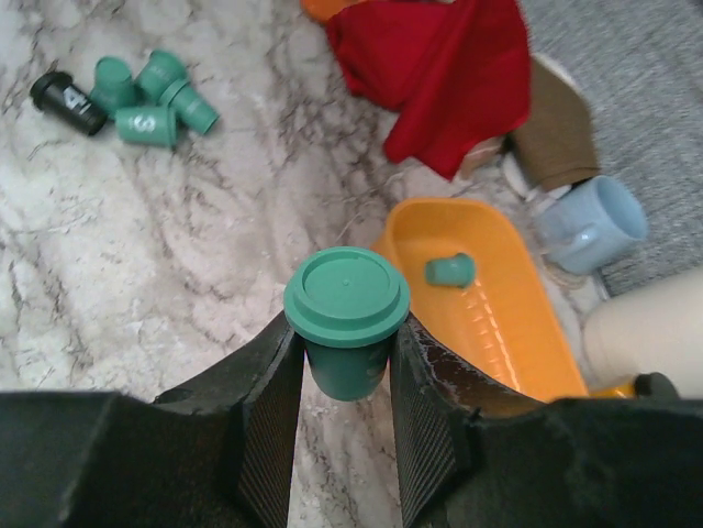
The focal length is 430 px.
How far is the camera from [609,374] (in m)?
0.475

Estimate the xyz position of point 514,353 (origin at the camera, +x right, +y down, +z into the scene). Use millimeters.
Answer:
(160, 86, 427)

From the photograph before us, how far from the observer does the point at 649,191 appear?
57.9 cm

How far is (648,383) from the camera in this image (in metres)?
0.358

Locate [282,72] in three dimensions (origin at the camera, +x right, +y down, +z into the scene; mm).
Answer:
(-78, -213, 472)

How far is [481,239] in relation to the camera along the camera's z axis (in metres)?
0.450

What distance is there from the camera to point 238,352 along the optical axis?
10.2 cm

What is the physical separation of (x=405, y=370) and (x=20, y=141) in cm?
35.2

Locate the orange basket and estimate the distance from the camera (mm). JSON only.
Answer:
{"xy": [516, 330], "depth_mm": 426}

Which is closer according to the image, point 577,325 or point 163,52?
point 163,52

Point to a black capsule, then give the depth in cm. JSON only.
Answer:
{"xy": [60, 90], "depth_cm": 31.1}

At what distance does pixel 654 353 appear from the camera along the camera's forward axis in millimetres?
435

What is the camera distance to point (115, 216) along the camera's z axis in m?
0.321

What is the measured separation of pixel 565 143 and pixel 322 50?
0.313m

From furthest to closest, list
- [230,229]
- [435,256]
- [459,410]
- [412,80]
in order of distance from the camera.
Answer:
[412,80]
[435,256]
[230,229]
[459,410]

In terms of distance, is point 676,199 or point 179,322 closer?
point 179,322

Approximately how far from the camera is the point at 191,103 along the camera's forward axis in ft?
1.189

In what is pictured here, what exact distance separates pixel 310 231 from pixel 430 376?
32.2cm

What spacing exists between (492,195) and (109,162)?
0.429m

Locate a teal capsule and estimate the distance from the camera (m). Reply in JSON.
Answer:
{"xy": [346, 319], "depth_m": 0.111}
